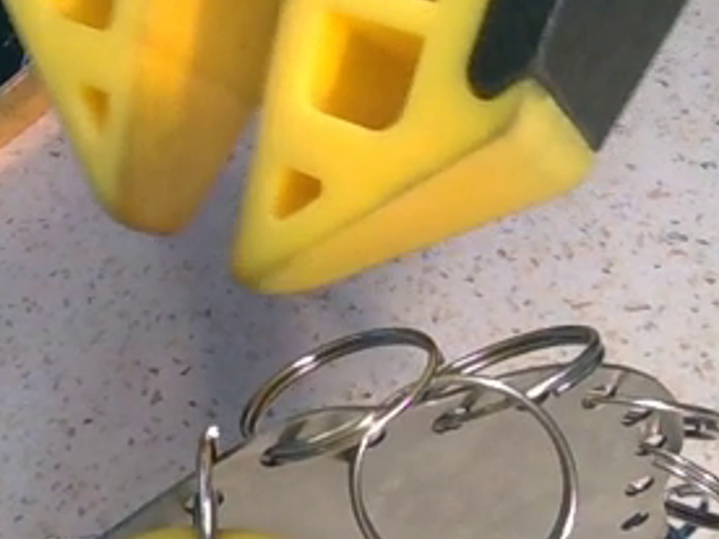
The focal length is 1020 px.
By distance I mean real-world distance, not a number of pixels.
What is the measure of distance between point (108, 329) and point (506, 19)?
0.797ft

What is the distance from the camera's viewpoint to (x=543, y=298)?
11.29 inches

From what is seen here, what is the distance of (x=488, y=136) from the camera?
9.0 cm

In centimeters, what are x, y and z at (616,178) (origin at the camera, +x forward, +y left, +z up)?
(30.9, -7.3, 2.7)

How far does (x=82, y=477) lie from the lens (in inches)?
10.85

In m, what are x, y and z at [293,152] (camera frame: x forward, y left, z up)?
(0.099, 0.007, 0.012)

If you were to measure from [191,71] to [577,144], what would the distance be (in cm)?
4.3

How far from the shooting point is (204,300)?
1.015 ft

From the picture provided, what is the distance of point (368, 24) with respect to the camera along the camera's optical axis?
0.307ft

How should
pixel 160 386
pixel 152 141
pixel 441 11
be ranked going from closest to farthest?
pixel 441 11 → pixel 152 141 → pixel 160 386

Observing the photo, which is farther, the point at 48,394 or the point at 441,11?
the point at 48,394

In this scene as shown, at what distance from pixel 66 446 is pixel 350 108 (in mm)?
212

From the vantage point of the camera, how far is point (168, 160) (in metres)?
0.12

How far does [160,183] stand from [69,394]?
19.5 cm

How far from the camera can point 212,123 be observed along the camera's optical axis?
12.3 cm

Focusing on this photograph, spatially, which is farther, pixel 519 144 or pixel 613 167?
pixel 613 167

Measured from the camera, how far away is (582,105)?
0.10 meters

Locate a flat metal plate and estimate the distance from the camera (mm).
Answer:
[457,496], 131 mm
